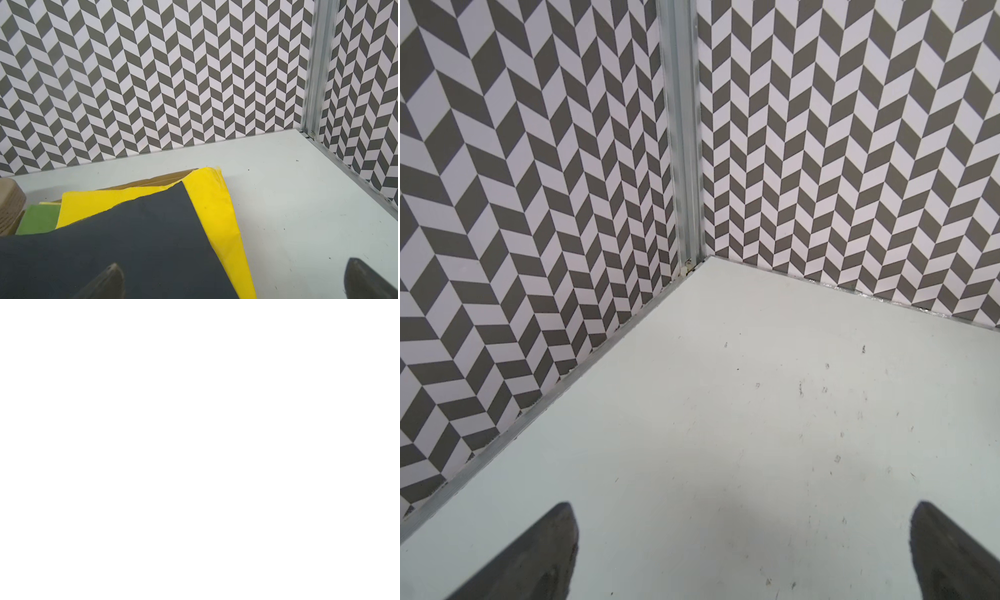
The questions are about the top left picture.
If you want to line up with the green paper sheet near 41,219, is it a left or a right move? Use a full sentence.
Horizontally, the green paper sheet near 41,219 is offset from the gripper to the left.
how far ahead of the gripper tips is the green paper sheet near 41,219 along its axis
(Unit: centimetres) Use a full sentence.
The green paper sheet near 41,219 lies ahead of the gripper tips, along the gripper axis, by 11.9 centimetres.
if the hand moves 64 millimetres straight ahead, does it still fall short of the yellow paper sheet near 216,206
Yes
